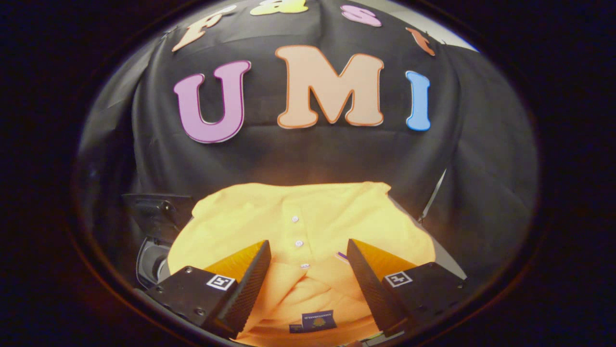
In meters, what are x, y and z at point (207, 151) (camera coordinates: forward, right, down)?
(0.455, -0.364, -0.113)

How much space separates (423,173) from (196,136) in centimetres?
94.7

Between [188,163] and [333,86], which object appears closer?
[333,86]

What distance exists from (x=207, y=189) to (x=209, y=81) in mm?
453

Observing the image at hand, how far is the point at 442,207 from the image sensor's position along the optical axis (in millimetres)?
658

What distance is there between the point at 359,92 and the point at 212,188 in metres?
0.631

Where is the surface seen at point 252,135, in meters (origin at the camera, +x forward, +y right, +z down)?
(0.438, -0.178, -0.153)

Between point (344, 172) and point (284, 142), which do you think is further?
point (344, 172)

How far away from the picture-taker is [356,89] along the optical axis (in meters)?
0.367

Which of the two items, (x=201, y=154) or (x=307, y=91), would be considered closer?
(x=307, y=91)

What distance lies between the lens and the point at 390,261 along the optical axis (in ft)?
0.302

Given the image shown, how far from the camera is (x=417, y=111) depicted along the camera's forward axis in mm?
433

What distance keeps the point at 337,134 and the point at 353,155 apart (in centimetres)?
10.4

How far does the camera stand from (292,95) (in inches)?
14.24

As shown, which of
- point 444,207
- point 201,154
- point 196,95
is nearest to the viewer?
point 196,95

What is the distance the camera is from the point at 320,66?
315 millimetres

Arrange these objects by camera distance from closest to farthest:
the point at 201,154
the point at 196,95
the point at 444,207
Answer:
the point at 196,95 < the point at 201,154 < the point at 444,207

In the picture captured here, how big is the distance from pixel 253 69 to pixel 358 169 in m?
0.502

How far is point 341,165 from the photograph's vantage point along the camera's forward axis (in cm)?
51.8

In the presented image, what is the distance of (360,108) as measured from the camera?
0.404 m

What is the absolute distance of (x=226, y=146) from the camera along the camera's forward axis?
45.2 centimetres

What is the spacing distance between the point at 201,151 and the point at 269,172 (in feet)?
0.889

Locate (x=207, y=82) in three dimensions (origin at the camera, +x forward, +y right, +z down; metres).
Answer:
(0.312, -0.323, -0.345)
